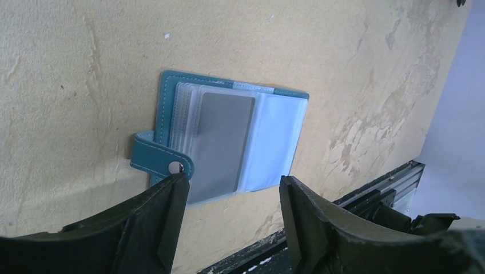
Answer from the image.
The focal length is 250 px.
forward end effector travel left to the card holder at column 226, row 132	4.9 centimeters
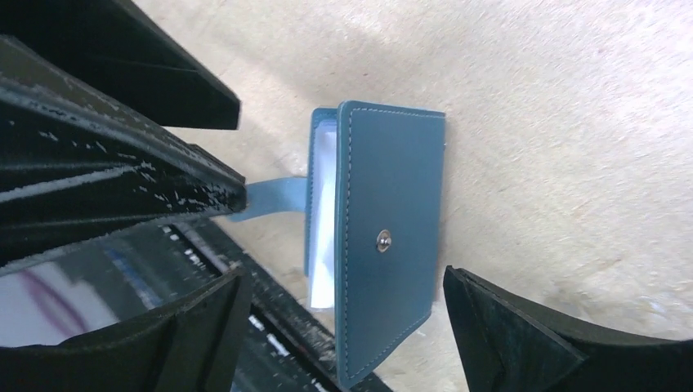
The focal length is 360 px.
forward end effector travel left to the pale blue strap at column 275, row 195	8.6 centimeters
